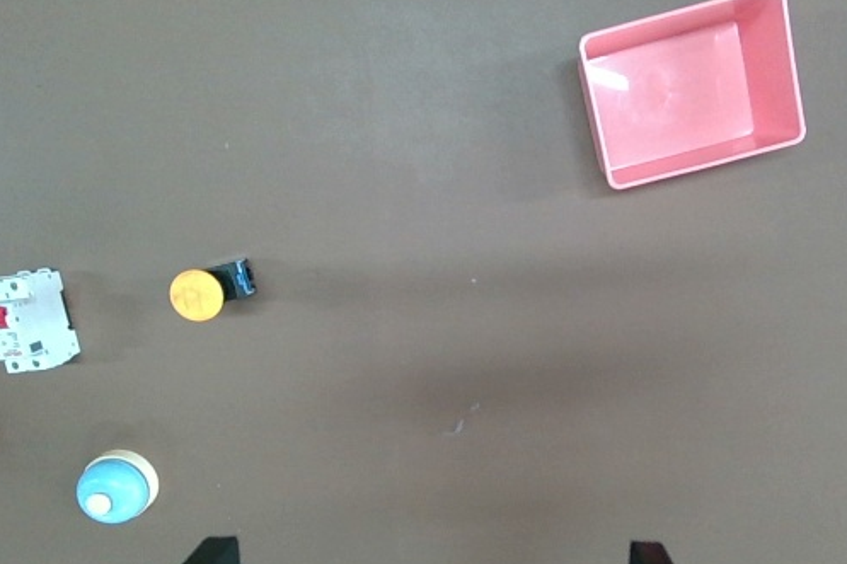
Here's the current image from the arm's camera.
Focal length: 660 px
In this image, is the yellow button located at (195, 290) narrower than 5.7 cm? yep
